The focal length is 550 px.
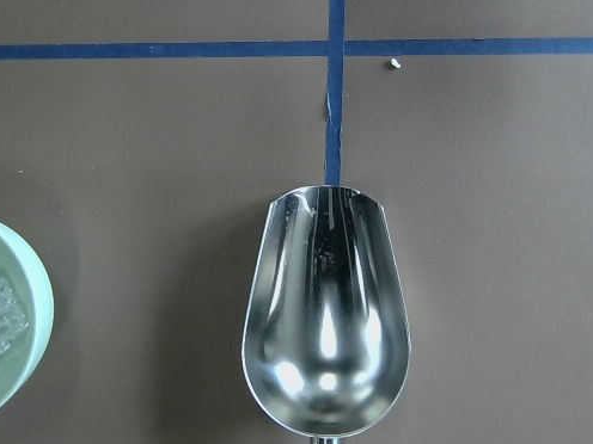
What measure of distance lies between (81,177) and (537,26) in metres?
0.315

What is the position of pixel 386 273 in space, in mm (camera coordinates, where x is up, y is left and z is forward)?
(-32, -56, 345)

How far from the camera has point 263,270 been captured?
0.348 m

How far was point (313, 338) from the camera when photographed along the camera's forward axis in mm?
339

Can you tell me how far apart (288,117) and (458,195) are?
0.121 meters

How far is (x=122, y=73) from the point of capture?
1.222 ft

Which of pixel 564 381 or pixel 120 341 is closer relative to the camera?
pixel 564 381

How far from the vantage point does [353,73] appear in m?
0.358

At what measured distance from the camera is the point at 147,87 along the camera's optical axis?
0.371 metres

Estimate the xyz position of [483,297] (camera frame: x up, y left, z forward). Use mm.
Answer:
(-48, -119, 355)

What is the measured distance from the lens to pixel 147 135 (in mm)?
372

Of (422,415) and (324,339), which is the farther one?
(422,415)

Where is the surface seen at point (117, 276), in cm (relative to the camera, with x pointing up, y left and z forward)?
(-3.7, 12.2, 37.8)

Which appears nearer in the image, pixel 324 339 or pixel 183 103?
pixel 324 339

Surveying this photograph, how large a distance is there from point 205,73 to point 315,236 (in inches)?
5.22

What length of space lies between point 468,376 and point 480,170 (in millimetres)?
133

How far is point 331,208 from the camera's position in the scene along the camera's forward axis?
0.352 metres

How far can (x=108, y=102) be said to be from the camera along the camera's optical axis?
374 millimetres

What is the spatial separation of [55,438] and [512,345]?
0.314 m

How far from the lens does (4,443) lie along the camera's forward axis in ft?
1.278

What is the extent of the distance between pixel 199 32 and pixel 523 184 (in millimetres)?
233
